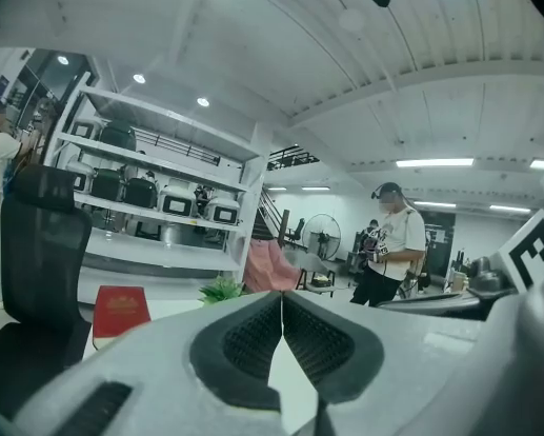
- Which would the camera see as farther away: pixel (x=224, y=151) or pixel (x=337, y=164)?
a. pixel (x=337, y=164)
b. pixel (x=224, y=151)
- a.
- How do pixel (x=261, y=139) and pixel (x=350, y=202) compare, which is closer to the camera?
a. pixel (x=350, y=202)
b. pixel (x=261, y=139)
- b.
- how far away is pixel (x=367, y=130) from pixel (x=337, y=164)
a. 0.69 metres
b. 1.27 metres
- b.
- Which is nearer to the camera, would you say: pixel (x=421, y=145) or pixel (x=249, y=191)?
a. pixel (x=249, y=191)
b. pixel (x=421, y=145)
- a.
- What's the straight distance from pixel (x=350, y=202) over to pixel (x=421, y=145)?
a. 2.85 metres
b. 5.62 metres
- a.
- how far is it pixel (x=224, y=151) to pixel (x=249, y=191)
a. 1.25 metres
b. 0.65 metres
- b.
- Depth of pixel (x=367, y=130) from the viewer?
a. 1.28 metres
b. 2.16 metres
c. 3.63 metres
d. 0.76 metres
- b.
